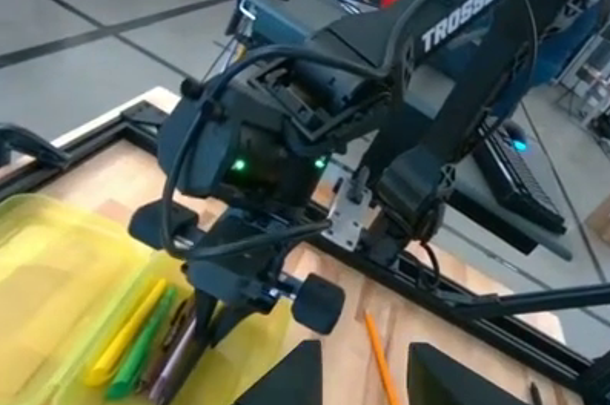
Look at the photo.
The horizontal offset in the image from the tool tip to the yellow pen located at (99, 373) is 183 millimeters to the left.
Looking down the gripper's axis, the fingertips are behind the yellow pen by 237 millimeters.
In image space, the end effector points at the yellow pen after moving down.
